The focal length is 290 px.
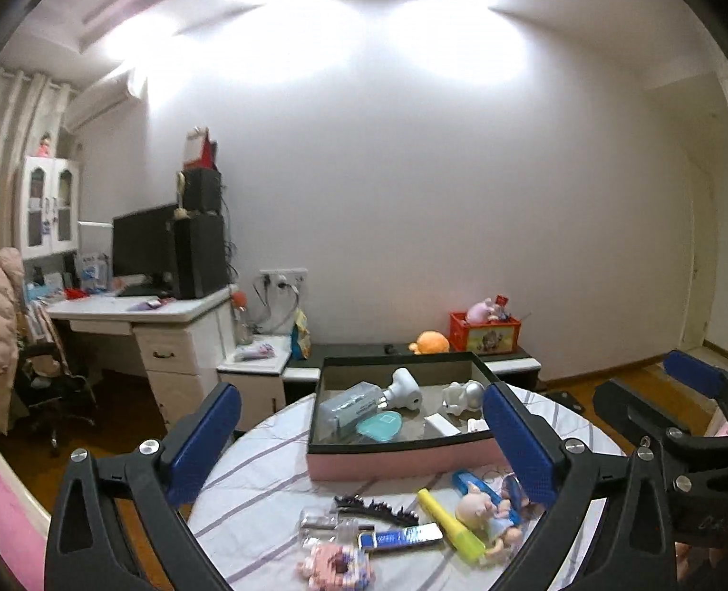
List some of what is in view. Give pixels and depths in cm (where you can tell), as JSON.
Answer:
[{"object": "teal case", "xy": [379, 425], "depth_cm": 35.1}, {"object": "pink block toy", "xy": [335, 567]}, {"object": "white desk", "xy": [143, 315], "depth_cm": 91.3}, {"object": "clear packet", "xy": [350, 407]}, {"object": "pink box", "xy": [400, 458], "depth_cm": 29.1}]

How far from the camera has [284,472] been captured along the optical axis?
300 mm

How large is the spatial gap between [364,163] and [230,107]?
0.832 m

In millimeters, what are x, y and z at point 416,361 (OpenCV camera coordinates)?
(95, 120, 515)

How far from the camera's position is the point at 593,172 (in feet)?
4.325

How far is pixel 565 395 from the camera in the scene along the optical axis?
149.3 centimetres

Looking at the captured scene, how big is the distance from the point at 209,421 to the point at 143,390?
2222mm

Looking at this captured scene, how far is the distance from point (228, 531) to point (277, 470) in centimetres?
11.1

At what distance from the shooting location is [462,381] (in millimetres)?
510

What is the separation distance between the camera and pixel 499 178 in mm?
1348

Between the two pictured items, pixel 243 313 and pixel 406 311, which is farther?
pixel 406 311

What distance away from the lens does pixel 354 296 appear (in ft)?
4.837

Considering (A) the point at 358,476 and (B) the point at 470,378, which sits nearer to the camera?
(A) the point at 358,476

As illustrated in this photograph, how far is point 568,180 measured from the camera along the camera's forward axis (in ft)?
4.392

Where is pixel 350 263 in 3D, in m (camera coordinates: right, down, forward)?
(-0.065, -0.158, 1.437)

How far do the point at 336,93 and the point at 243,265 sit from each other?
1.027 meters

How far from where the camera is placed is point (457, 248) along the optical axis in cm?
142.8
